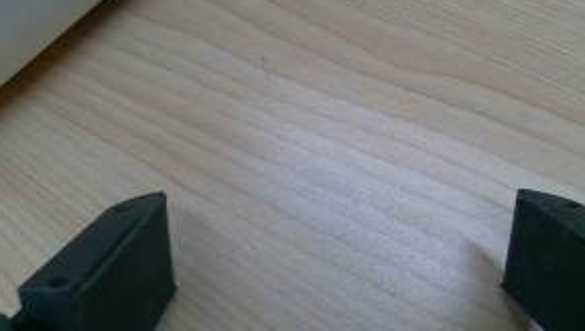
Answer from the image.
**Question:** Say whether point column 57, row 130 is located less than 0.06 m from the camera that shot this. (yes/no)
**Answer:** No

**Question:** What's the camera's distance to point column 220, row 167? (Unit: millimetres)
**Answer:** 123

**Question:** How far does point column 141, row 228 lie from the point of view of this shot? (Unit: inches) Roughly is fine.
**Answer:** 3

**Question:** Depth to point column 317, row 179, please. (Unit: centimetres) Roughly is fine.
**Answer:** 12

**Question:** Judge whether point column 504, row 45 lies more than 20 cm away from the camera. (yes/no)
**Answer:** No

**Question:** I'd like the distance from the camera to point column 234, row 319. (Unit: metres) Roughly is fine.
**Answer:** 0.10

